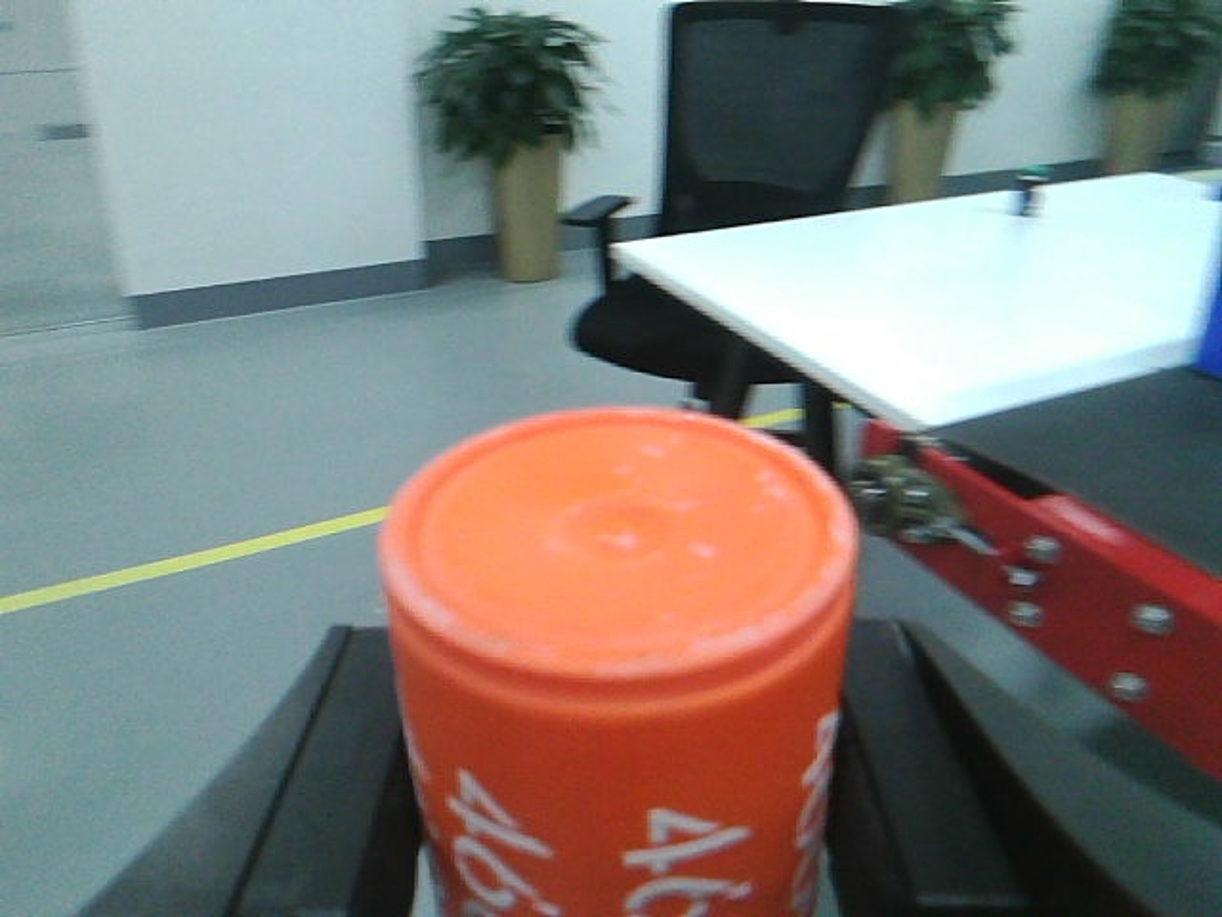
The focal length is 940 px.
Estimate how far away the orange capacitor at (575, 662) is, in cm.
10.7
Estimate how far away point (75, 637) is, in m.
1.85
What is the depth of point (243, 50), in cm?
334.1
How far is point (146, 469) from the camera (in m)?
2.48
